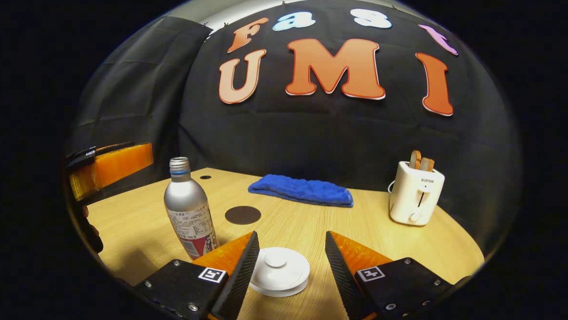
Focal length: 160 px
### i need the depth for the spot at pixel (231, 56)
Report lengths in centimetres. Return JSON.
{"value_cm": 66.3}

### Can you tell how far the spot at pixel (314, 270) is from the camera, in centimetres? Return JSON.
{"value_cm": 19.6}

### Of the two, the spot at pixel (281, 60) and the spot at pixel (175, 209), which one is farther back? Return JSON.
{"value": "spot at pixel (281, 60)"}

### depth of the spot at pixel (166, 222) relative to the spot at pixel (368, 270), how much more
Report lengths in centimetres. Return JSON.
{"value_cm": 23.7}

